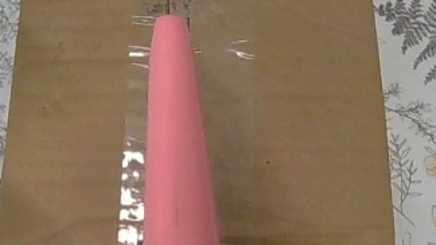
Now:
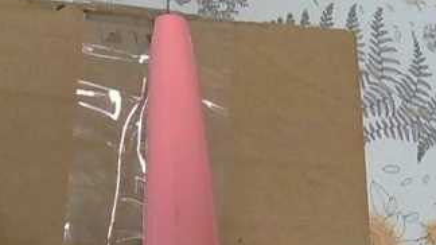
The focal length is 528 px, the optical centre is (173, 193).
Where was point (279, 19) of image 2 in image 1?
[388, 3]
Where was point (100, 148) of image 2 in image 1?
hidden
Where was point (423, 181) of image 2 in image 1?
out of view
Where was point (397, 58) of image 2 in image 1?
out of view
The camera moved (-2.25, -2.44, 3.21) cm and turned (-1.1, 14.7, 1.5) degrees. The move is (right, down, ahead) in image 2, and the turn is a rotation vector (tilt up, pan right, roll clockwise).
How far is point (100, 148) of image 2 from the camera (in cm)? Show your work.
In image 1: hidden, so can't triangulate
Estimated depth ≈ 15.1 cm
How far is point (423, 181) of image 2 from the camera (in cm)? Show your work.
In image 1: out of view, so can't triangulate
Estimated depth ≈ 35.6 cm
